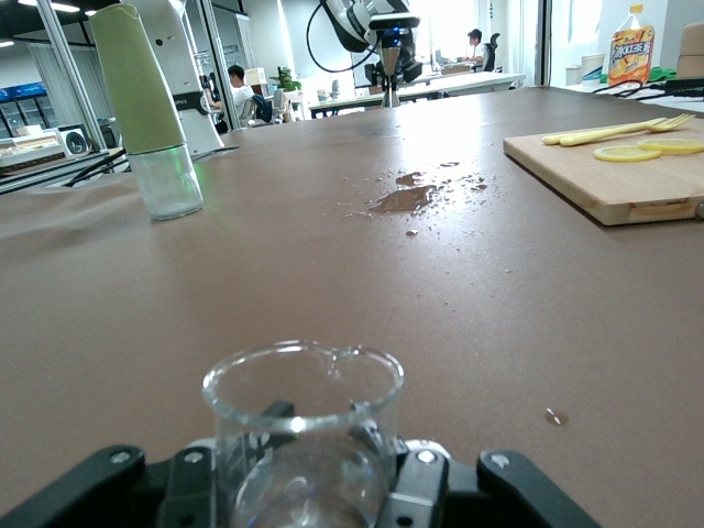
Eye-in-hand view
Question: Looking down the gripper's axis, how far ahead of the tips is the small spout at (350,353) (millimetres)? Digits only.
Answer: 26

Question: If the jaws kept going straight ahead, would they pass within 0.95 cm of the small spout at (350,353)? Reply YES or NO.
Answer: NO.

